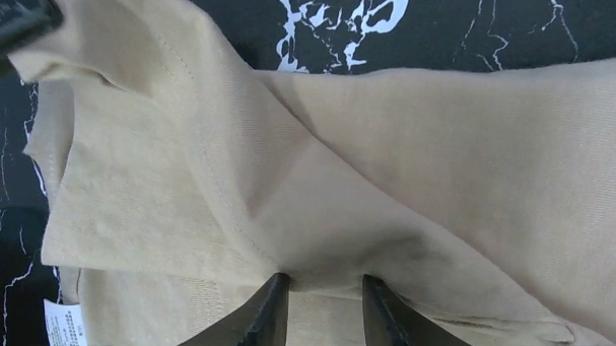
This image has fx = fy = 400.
Input: How far past the fingertips, in the pointing direction, is the small white label located at (64, 320), in centimetres? Answer in JSON.
Output: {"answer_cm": 1.9}
Input: Robot self-check: advance 1.8 cm in gripper direction; still short of the cloth located at (204, 175)? Answer in JSON.
Output: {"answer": true}
Input: Operator question: is the small white label located at (64, 320) on the right of the gripper? Answer in JSON.
Output: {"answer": false}
Input: side-to-side offset of the cloth located at (204, 175) from fingertips
Give it in centimetres. Answer in JSON. Count left as positive.
Output: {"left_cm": 4.6}
